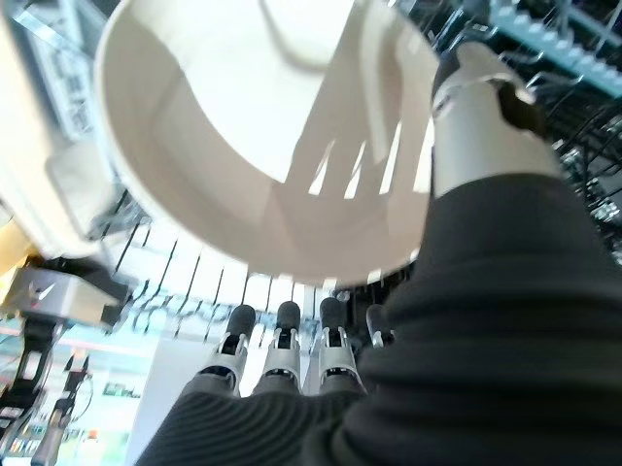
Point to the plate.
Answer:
[263,146]

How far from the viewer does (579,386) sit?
3.9cm
